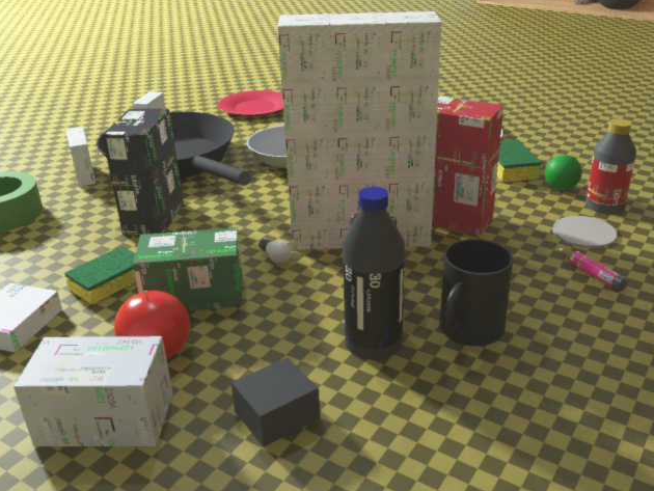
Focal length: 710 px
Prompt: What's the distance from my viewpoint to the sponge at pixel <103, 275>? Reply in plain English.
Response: Roughly 90.1 centimetres.

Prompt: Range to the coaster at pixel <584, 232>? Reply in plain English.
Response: It's roughly 99.9 centimetres from the lens.

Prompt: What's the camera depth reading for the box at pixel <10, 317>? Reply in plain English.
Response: Roughly 82.7 centimetres.

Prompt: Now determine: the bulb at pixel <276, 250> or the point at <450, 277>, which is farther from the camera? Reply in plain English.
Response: It's the bulb at pixel <276, 250>.

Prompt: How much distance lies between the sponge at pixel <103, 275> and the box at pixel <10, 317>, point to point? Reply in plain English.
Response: Just about 11.9 centimetres.

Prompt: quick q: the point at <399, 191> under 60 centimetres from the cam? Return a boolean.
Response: False

